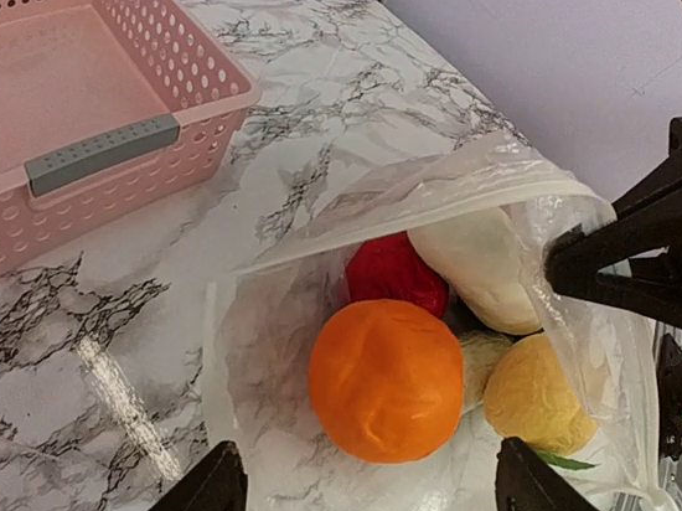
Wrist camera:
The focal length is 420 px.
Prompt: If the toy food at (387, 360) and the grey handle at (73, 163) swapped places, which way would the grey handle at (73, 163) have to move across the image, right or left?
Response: right

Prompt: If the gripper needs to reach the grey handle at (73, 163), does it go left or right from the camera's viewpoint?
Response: left

